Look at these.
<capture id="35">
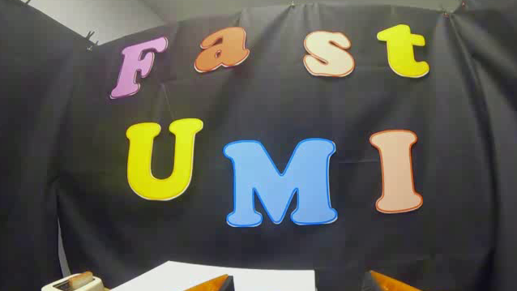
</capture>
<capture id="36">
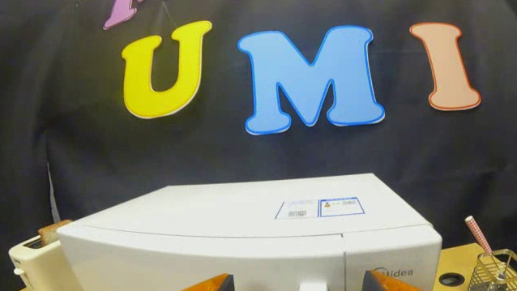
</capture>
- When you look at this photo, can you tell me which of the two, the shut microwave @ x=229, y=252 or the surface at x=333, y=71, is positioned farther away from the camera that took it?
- the surface at x=333, y=71
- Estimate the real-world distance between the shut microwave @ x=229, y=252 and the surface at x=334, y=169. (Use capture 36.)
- 0.460 m
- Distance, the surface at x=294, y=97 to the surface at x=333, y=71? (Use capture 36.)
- 0.115 m
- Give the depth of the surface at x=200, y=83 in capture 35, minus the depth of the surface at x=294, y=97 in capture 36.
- 0.320 m
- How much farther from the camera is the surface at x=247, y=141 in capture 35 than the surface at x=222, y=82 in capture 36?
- 0.162 m
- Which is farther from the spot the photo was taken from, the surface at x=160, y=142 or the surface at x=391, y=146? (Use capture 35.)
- the surface at x=160, y=142
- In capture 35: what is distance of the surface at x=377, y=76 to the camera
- 0.804 m
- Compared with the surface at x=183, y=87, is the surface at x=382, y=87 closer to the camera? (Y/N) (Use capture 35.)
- Y
